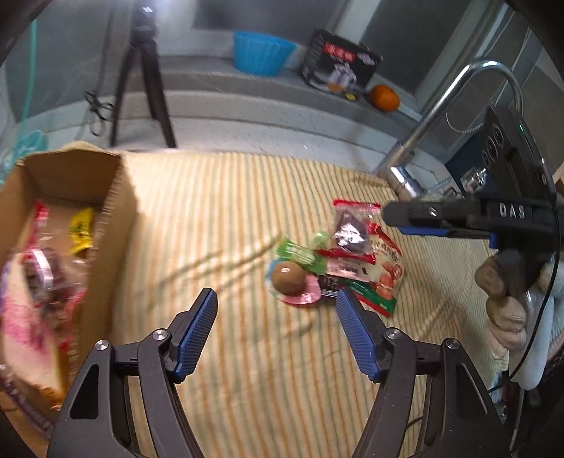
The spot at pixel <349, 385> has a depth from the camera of 14.9cm.
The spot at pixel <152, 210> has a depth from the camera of 17.7cm.
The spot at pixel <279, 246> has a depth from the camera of 19.6cm.
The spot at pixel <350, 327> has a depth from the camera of 9.1cm.
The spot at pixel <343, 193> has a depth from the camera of 26.8cm.
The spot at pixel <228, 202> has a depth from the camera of 20.6cm.
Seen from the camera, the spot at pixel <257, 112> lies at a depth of 33.2cm.
